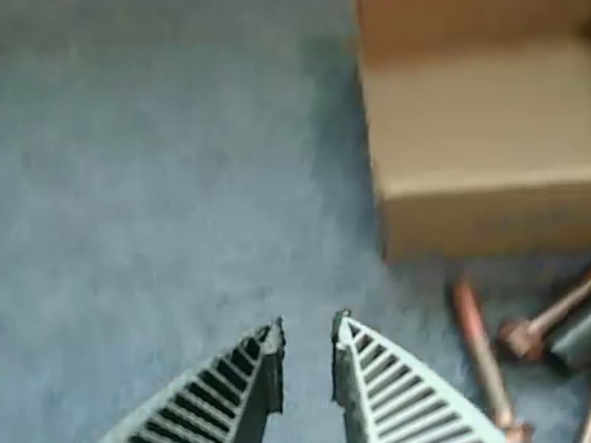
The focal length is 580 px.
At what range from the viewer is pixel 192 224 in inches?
11.63

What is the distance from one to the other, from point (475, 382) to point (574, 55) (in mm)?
198

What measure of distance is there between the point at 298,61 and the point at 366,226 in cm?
13.1

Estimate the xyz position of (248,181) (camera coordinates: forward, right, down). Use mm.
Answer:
(306, -25, -21)

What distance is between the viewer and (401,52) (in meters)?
0.34

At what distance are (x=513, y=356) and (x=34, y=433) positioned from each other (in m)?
0.20

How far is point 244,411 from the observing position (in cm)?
10.1

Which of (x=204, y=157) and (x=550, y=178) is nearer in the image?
(x=550, y=178)

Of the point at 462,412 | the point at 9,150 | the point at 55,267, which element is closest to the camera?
the point at 462,412

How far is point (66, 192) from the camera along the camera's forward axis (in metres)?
0.32

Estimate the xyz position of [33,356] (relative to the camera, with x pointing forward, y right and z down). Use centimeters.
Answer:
(26.5, -11.7, 6.1)

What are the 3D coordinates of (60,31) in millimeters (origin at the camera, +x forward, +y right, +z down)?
(419, -163, -131)

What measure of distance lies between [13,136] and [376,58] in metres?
0.22

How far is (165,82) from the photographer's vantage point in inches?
14.43

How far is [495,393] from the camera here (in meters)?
0.21

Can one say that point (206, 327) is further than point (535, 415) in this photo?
Yes

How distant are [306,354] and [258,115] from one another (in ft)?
0.49

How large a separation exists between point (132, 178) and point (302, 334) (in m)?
0.14

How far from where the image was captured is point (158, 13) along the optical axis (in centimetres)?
41.2

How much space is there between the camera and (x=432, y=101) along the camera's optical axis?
314mm

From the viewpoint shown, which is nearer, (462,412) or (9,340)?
(462,412)

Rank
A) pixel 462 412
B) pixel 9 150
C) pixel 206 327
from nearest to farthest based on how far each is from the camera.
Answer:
1. pixel 462 412
2. pixel 206 327
3. pixel 9 150

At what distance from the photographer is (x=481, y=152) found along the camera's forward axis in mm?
288
